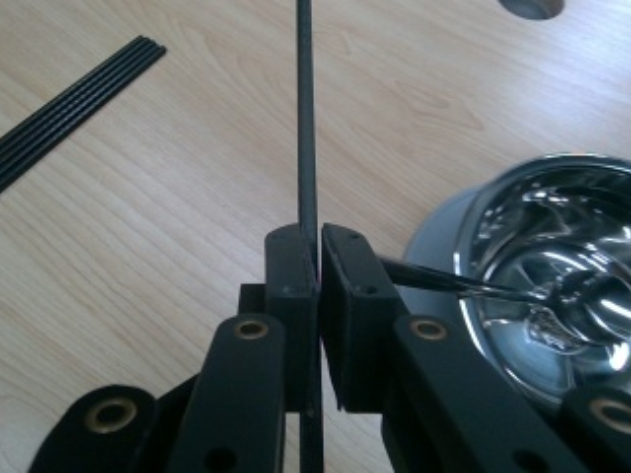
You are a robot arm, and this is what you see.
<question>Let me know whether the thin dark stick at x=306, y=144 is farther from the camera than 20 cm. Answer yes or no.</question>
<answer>no</answer>
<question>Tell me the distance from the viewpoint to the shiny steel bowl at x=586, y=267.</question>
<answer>roughly 22.4 cm</answer>
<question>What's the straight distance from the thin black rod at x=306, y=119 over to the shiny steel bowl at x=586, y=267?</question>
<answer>roughly 17.8 cm</answer>
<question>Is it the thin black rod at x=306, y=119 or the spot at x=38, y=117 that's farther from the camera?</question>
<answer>the spot at x=38, y=117</answer>
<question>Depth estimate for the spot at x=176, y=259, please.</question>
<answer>roughly 21.9 cm</answer>
